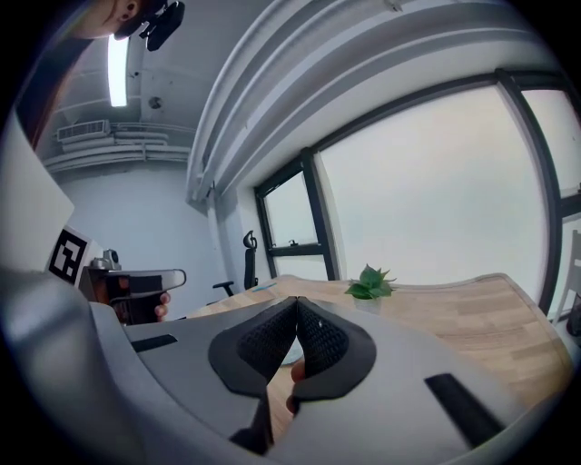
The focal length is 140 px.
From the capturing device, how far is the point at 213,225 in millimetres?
1914

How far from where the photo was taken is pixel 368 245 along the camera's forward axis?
0.94 meters

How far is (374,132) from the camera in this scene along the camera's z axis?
77.1 cm

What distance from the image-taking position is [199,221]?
2.02m

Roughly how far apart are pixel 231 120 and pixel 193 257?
6.577 feet

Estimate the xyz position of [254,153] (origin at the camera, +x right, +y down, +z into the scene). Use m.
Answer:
(-0.416, -0.760, 1.216)

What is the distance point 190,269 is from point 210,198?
1158mm

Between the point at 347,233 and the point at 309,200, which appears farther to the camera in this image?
the point at 309,200

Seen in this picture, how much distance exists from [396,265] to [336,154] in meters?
0.95

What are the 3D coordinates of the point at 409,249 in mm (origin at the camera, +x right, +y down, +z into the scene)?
(730, 118, 738)

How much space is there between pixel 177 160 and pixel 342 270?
2947 millimetres

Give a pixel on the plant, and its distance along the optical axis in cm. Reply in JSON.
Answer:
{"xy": [371, 284], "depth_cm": 37.6}

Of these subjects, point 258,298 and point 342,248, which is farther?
point 342,248

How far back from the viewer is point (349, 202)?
1.00 m

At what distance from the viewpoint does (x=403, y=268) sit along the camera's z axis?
2.547 ft

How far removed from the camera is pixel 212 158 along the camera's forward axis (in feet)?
3.88

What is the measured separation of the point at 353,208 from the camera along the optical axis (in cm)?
99.1
